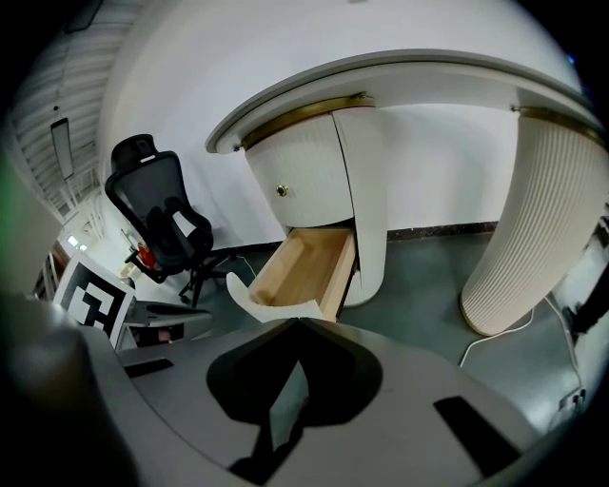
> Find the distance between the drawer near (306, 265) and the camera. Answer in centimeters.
48.9
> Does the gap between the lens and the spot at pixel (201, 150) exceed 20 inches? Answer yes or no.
Yes.
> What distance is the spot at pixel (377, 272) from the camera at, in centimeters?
50.2
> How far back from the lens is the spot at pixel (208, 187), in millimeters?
891
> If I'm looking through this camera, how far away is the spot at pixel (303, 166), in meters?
0.252
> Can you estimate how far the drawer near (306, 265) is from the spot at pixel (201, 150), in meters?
0.975
